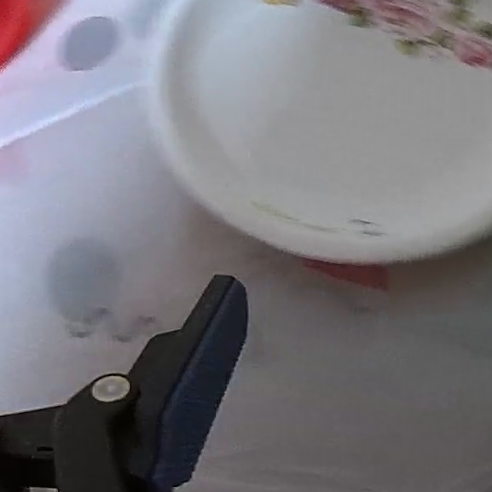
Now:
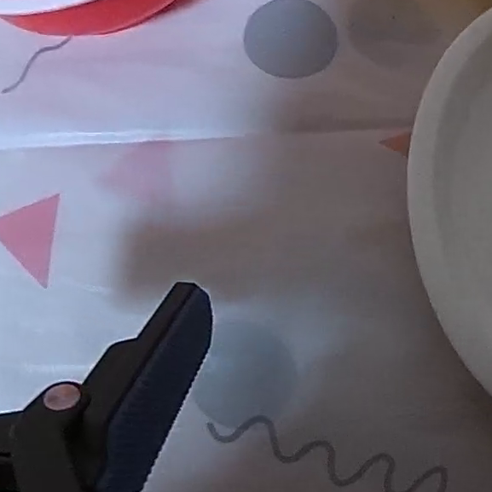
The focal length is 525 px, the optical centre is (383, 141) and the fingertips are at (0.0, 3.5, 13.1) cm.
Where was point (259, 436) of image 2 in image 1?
[104, 326]
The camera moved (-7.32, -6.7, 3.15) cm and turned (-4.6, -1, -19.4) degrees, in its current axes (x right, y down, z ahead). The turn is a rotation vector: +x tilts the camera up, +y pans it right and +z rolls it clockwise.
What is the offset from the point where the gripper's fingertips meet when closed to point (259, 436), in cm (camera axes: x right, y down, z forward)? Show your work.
Same point in image 1: (104, 326)
Lens distortion: too large to triangulate
Depth by eye ≈ 12.8 cm
Right of the camera ≈ -3.5 cm
Down from the camera ≈ 8.3 cm
Offset = (right, down, depth) - fingertips = (-3.5, 8.3, 12.8) - (0.0, 3.5, 13.1) = (-3.5, 4.8, -0.3) cm
Would the fingertips close on that exact spot? no
